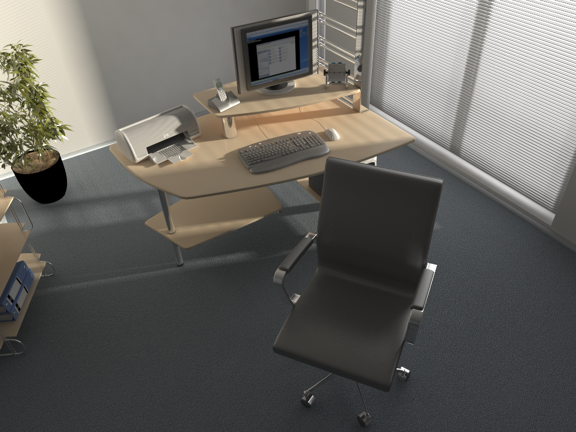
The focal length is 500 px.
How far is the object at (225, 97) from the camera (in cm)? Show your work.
Edges: (213, 79), (237, 104)
Actual size ≈ 19.2 cm
Apparent size = √((237 - 213)² + (104 - 79)²) = 35 px
Distance from the camera = focal length · actual size / apparent size = 500 · 19.2 / 35 = 274.3 cm
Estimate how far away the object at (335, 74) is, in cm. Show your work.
Edges: (324, 74), (350, 74)
Actual size ≈ 15.4 cm
Apparent size = 350 - 324 = 26 px
Distance from the camera = focal length · actual size / apparent size = 500 · 15.4 / 26 = 296.2 cm
